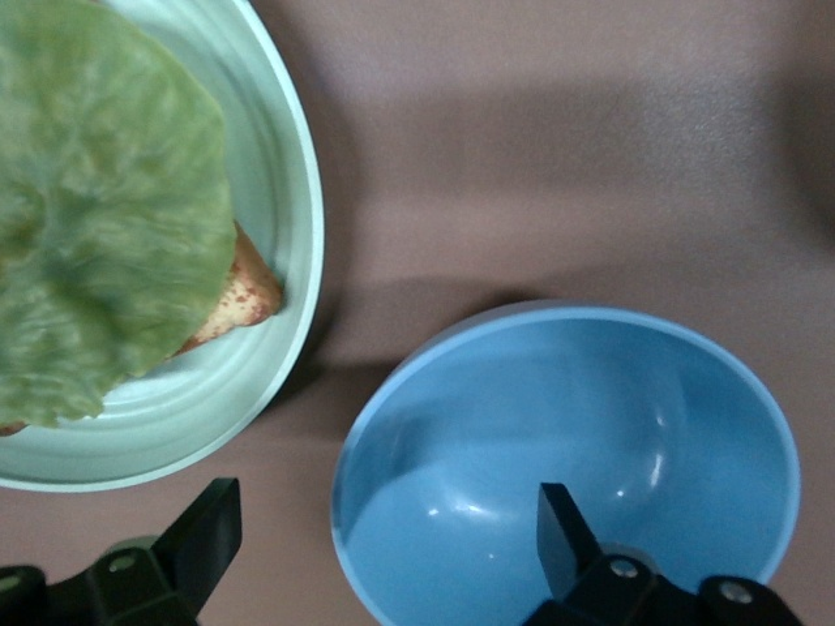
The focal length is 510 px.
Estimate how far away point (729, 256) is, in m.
0.177
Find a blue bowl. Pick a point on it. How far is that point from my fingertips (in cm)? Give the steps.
Where the fingertips would meet: at (389, 509), depth ≈ 16.4 cm
Blue bowl: at (619, 404), depth ≈ 18.2 cm
Ahead = object depth − fingertip depth = 18.2 − 16.4 = 1.8 cm
Right of the fingertips ≈ 8.2 cm
Down from the fingertips ≈ -3.1 cm
Distance = √(ahead² + right² + down²) = √(1.8² + 8.2² + (-3.1)²) = 8.9 cm
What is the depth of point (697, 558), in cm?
16.6
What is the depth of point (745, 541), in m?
0.156
